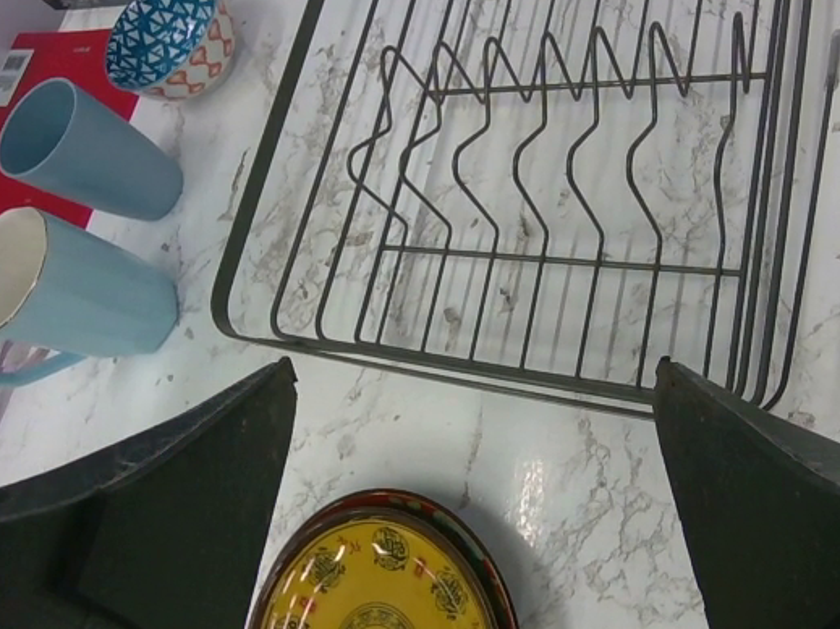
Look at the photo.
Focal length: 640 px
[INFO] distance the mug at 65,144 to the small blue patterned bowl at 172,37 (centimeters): 17.8
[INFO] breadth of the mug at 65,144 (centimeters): 7.0
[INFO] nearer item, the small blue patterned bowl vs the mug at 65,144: mug
